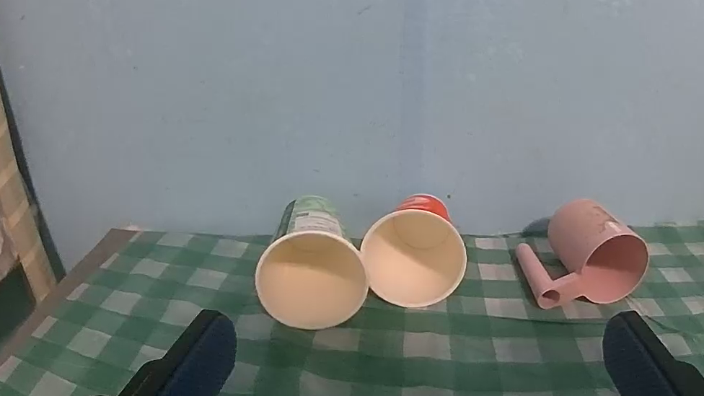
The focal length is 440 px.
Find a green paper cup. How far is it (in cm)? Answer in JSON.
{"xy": [309, 275], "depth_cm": 36.5}
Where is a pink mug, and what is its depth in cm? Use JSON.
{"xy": [609, 268], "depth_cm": 40.6}
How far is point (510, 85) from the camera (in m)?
0.447
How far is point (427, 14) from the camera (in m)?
0.415
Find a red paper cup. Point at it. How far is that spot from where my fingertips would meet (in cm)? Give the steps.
Where the fingertips would meet: pixel (415, 298), depth ≈ 13.1 cm
Red paper cup: pixel (413, 252), depth ≈ 40.8 cm
Ahead = object depth - fingertip depth = 40.8 - 13.1 = 27.7 cm
Right of the fingertips ≈ -0.2 cm
Down from the fingertips ≈ 2.9 cm
Total distance = √(ahead² + right² + down²) = √(27.7² + (-0.2)² + 2.9²) = 27.9 cm
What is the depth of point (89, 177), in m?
0.439
